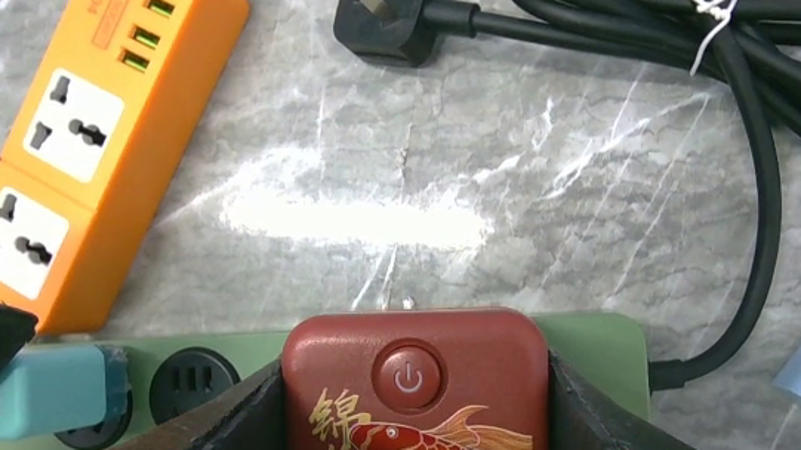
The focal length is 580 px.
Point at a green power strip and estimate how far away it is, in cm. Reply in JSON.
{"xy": [601, 344], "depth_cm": 18.5}
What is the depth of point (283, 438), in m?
0.129
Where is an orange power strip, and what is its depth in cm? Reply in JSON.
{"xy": [151, 22], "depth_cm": 21.1}
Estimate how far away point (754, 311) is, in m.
0.193
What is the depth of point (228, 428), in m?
0.100
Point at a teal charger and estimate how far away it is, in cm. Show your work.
Pixel: (55, 388)
Edge pixels: (34, 345), (45, 433)
Size in pixels = √((45 - 34)² + (433 - 345)²) = 89 px
Physical size ≈ 2.7 cm
Depth = focal length · physical size / size in pixels = 580 · 2.7 / 89 = 17.6 cm
